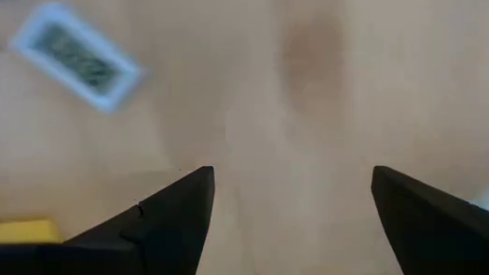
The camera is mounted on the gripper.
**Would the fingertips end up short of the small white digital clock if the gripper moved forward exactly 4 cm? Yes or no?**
yes

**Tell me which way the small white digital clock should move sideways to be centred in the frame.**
right

